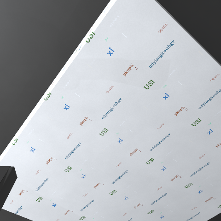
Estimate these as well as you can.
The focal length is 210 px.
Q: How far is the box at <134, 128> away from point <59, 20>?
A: 4.5 inches
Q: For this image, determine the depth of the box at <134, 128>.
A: 7.0 inches
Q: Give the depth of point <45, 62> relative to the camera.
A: 7.7 inches
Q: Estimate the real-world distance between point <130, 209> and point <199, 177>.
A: 3.4 inches
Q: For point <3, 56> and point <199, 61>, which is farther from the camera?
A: point <3, 56>
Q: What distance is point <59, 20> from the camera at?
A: 7.0 inches
